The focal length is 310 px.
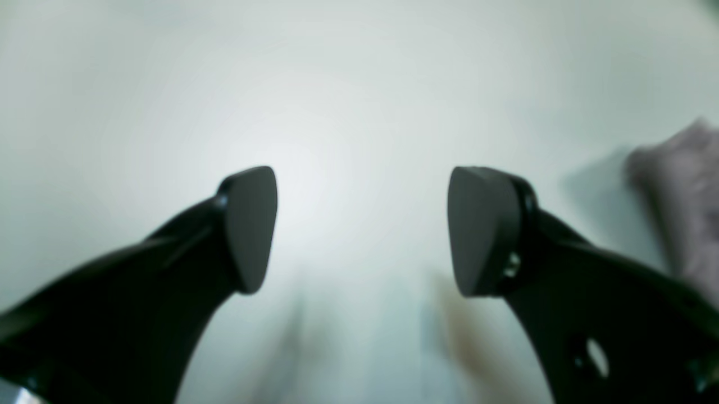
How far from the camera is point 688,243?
206 millimetres

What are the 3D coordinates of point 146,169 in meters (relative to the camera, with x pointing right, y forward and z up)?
(-0.145, 0.201, 0.024)

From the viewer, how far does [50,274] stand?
0.575ft

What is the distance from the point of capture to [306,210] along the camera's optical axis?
0.200 m

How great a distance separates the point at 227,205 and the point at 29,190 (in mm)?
218

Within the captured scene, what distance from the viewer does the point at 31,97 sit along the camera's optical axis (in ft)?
0.705

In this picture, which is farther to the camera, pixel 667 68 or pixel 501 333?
pixel 667 68

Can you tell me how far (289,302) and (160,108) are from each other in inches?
6.58

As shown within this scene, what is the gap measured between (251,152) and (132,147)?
0.080 metres

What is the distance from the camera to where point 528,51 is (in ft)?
0.885

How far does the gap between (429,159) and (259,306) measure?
15.0cm

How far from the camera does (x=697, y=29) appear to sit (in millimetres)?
296

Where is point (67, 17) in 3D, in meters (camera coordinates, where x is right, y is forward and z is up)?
(-0.245, 0.244, 0.154)

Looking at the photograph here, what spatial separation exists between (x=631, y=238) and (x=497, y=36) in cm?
19.9

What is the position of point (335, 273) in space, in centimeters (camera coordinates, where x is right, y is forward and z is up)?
(-1.9, 18.9, -4.2)

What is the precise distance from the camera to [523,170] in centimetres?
22.9

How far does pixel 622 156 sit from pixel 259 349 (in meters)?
0.299

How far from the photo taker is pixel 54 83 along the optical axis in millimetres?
219

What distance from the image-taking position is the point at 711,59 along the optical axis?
11.18 inches

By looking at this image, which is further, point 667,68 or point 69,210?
point 667,68
